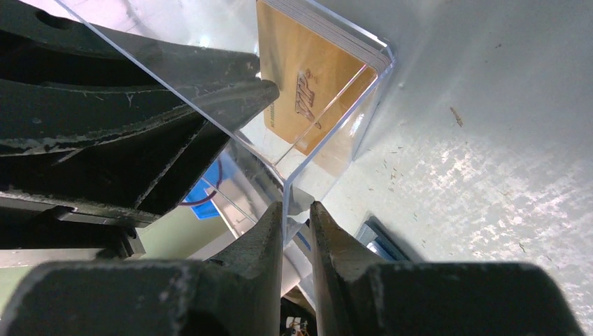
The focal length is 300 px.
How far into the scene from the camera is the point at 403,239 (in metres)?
0.178

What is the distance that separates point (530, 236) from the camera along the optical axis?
0.101 metres

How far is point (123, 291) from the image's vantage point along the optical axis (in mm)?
32

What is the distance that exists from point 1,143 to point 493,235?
0.152m

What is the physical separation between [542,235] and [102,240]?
16.1cm

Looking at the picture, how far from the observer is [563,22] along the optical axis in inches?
2.52

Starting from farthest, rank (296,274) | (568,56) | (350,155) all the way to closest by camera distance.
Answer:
(296,274)
(350,155)
(568,56)

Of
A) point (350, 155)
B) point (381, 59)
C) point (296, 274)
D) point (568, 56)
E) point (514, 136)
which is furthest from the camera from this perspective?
point (296, 274)

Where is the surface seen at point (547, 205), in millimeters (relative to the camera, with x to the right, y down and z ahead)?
(75, 11, 90)

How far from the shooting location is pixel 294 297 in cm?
95.5

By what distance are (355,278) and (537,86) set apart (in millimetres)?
71

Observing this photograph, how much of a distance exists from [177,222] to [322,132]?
5.717 feet

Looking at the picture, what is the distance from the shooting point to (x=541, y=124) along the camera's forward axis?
0.079 m

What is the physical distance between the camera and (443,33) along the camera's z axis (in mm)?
87

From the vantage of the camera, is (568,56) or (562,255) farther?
(562,255)

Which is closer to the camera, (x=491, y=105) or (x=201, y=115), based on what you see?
(x=491, y=105)

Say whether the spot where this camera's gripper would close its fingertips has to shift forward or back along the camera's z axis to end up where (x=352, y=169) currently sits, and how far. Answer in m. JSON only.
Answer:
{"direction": "forward", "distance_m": 0.033}

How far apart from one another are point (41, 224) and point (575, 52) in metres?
0.155

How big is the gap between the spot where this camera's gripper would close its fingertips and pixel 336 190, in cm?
7.8

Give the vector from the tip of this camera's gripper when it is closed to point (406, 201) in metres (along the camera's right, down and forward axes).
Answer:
(0.055, -0.001, 0.003)

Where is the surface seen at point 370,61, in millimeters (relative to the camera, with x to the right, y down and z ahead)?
(26, -38, 107)

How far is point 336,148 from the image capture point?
5.28 inches

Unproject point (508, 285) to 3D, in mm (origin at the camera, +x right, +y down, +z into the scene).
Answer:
(23, 13, 32)

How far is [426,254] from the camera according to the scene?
16.6 centimetres

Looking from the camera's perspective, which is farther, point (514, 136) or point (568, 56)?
point (514, 136)

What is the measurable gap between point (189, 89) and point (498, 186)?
0.114 metres

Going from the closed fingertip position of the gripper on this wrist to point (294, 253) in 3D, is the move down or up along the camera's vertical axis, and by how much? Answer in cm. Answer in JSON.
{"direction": "down", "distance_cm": 13.5}
